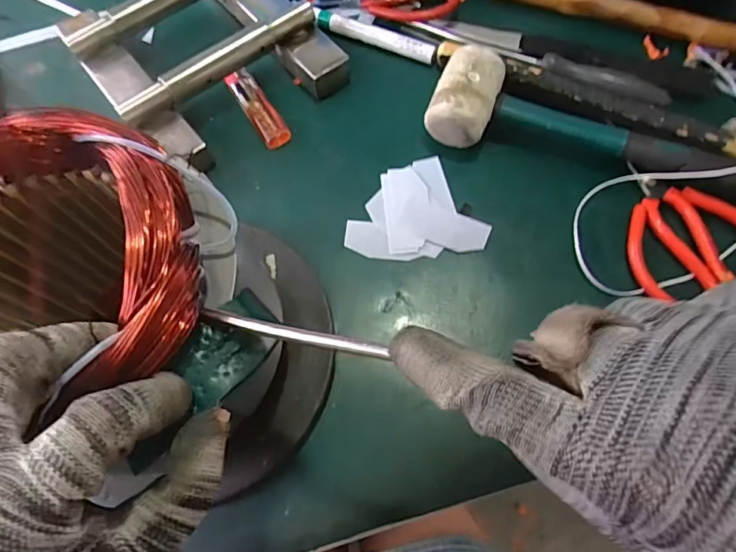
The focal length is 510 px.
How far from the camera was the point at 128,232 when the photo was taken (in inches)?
7.73

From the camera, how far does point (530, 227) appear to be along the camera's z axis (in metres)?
0.381

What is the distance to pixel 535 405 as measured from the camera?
13.4cm

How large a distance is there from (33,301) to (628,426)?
27.6 cm

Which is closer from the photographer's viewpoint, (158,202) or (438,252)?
(158,202)

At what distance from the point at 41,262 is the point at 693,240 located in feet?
1.318

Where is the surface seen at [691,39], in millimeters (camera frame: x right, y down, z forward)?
(268, -196, 414)

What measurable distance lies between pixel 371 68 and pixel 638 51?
0.229m

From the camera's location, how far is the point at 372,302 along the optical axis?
37.0cm

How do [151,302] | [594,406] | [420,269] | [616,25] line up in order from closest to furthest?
1. [594,406]
2. [151,302]
3. [420,269]
4. [616,25]

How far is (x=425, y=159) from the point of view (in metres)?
0.408

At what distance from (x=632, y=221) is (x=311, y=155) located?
0.252m

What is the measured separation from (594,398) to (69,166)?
24.1 cm

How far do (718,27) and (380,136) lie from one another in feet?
0.967

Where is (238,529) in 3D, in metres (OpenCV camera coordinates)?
(-0.079, 0.155, 0.312)

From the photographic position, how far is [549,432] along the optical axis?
128mm

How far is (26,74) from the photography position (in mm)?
458

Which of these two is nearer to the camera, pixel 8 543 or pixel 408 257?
pixel 8 543

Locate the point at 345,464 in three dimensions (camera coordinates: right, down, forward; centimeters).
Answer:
(-1.5, 12.4, 33.4)

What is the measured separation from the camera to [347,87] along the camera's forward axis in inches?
17.36

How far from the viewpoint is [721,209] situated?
14.25 inches

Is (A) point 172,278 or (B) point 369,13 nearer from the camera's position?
(A) point 172,278

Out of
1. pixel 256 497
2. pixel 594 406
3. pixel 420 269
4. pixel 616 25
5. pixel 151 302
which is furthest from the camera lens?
pixel 616 25
